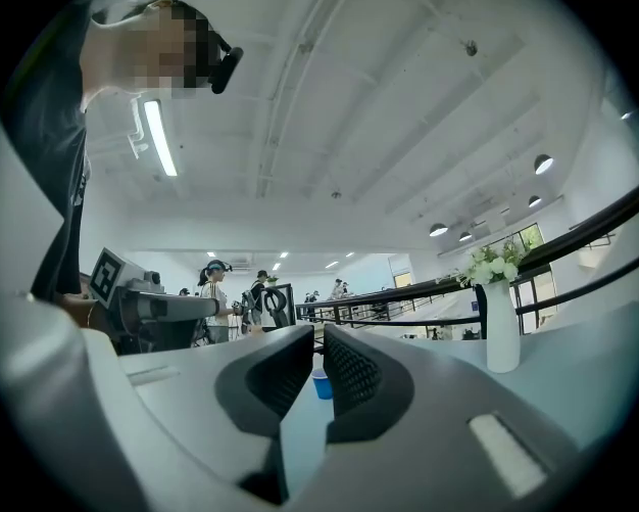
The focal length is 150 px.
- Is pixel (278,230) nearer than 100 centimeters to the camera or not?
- No
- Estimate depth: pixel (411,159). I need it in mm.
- 2945 millimeters
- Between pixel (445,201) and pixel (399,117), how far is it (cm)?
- 359.0 centimeters
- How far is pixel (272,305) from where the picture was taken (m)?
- 1.015 meters
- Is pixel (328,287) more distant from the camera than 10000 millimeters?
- No
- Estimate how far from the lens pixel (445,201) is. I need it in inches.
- 164.3 inches
